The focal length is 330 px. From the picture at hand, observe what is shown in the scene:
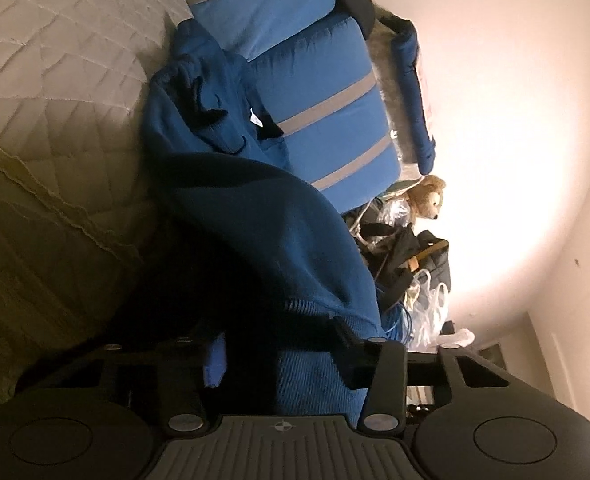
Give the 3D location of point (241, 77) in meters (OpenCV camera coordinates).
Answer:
(-0.098, -0.305, 0.557)

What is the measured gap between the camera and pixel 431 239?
152.7 centimetres

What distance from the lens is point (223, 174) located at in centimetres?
20.3

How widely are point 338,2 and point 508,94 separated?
0.978 m

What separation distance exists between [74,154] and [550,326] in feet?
14.636

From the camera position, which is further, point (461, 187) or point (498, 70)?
point (461, 187)

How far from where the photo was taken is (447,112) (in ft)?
3.929

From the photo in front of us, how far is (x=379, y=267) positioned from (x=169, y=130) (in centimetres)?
87.2

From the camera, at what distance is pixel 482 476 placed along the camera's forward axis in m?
0.040

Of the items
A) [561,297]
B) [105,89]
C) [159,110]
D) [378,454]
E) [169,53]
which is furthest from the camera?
[561,297]

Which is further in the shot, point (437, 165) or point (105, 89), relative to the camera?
point (437, 165)

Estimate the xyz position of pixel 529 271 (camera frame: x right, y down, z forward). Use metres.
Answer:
(2.172, 0.267, 2.459)

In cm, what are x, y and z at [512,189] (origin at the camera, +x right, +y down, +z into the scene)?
(126.6, -30.5, 159.3)

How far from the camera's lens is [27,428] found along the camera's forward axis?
0.142 ft

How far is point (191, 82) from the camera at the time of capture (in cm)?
30.2

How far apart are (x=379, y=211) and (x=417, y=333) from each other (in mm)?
562

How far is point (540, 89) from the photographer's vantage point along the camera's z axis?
3.507ft

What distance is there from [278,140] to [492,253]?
2.089 metres

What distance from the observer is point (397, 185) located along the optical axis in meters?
1.209

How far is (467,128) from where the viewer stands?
125.9 cm

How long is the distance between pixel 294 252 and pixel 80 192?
5.66 inches

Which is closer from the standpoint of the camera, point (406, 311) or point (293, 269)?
point (293, 269)

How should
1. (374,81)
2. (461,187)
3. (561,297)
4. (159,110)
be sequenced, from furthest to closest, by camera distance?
(561,297) > (461,187) > (374,81) > (159,110)
